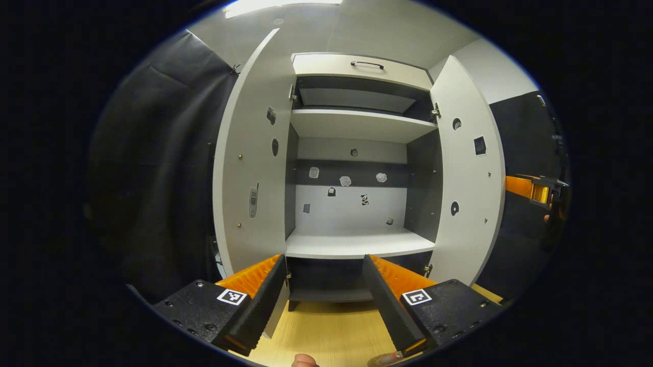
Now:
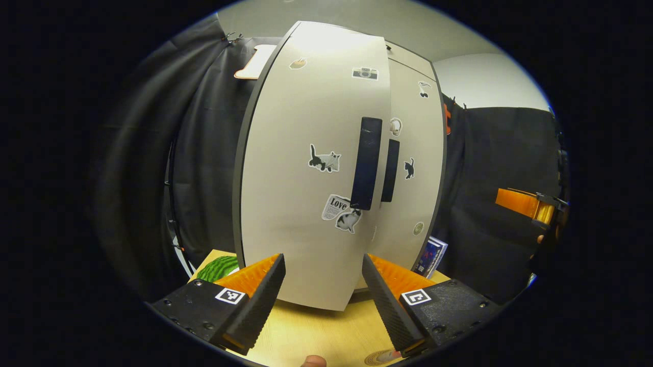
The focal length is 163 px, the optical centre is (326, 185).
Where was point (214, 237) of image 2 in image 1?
hidden
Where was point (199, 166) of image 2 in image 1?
hidden
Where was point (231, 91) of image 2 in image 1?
hidden
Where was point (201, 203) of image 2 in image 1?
hidden
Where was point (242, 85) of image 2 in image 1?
hidden
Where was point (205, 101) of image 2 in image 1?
hidden
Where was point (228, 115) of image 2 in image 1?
hidden
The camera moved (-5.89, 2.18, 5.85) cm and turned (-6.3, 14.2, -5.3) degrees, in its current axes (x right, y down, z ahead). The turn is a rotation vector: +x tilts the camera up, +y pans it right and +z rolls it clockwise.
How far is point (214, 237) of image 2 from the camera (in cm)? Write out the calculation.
Match in image 1: hidden, so can't triangulate
Depth by eye: about 60.5 cm
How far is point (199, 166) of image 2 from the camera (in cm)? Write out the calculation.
Match in image 1: hidden, so can't triangulate
Depth by eye: about 52.4 cm
